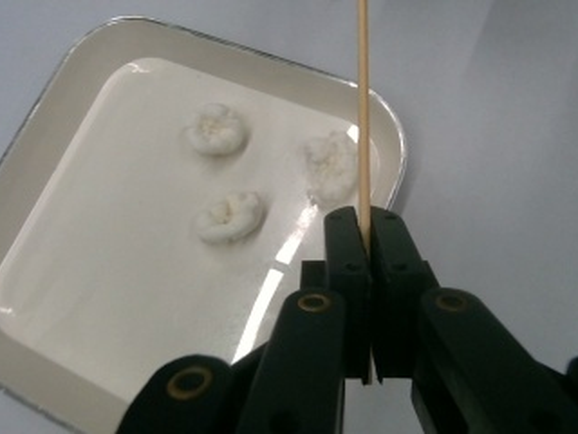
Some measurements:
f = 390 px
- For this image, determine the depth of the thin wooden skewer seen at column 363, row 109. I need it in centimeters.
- about 10.2 cm
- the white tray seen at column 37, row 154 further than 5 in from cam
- yes
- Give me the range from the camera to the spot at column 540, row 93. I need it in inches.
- about 5.8 in
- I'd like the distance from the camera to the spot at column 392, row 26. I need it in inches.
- about 6.6 in
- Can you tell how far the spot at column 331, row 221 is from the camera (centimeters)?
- about 9.6 cm
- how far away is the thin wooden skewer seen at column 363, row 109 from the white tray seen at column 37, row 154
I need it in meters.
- about 0.143 m
